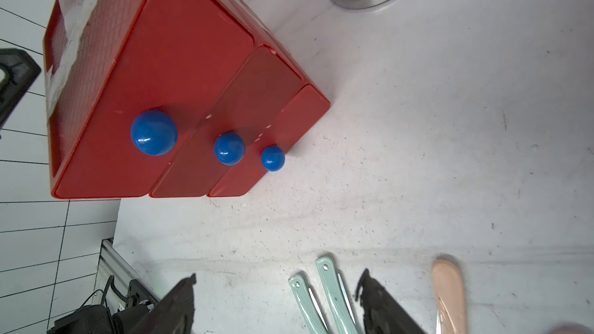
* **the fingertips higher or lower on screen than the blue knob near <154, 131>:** lower
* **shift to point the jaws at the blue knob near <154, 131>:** left: 9 cm, up: 4 cm
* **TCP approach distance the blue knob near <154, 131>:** 9 cm
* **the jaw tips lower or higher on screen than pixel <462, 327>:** higher
